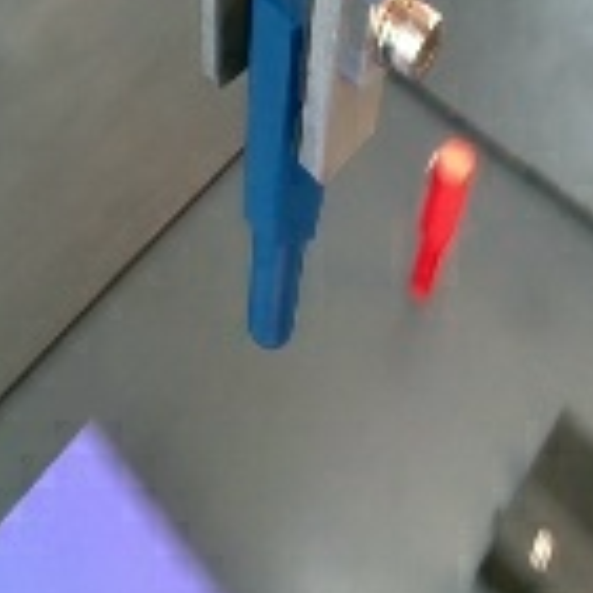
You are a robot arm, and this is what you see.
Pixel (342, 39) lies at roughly 115 millimetres from the camera.
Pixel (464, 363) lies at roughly 464 millimetres from the camera.
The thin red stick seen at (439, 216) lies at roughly 425 millimetres from the camera.
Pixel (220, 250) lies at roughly 490 millimetres from the camera.
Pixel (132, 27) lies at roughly 460 millimetres from the camera.
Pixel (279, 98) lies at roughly 143 millimetres from the camera.
